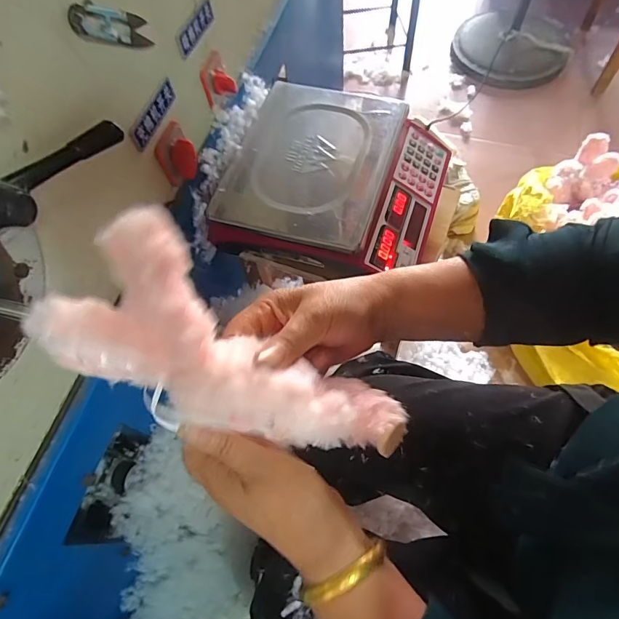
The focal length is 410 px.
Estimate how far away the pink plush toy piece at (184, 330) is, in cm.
24.5
